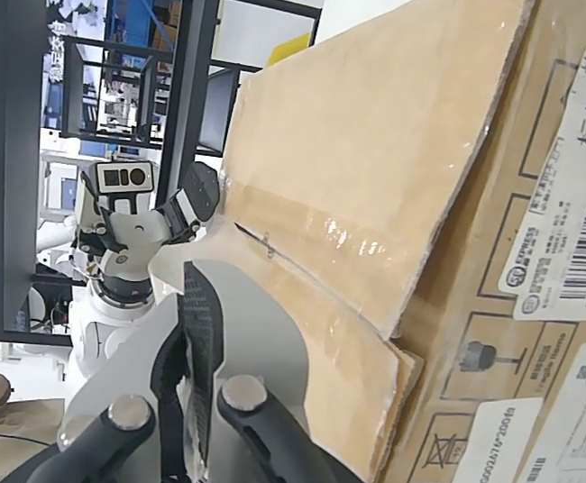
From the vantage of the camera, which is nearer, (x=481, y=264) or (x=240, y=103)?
(x=481, y=264)

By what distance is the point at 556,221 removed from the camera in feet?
0.521

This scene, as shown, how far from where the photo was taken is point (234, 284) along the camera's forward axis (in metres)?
0.105

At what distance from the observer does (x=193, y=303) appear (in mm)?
105

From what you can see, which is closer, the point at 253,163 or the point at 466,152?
the point at 466,152

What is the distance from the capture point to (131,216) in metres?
0.388

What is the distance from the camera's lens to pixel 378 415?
16.7cm

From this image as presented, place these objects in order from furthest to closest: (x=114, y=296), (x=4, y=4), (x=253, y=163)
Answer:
1. (x=4, y=4)
2. (x=114, y=296)
3. (x=253, y=163)

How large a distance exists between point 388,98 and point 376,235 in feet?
0.191

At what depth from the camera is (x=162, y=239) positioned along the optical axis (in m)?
0.388

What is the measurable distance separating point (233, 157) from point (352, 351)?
253mm

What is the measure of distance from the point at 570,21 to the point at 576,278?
0.084 metres

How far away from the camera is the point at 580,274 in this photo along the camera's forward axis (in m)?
0.170

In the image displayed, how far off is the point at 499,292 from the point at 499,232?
21mm

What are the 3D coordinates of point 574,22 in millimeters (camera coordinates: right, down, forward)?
(81, -63, 141)

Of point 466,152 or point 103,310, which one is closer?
point 466,152

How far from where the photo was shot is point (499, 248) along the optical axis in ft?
0.507

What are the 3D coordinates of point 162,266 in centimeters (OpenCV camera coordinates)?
(-12.5, 2.6, 40.3)

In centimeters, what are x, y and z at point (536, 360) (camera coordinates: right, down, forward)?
(8.8, 4.5, 17.5)

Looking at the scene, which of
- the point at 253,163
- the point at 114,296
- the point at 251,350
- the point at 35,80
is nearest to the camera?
the point at 251,350

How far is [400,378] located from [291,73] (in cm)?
21.3

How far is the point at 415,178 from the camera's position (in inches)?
6.69

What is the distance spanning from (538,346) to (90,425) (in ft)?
0.525
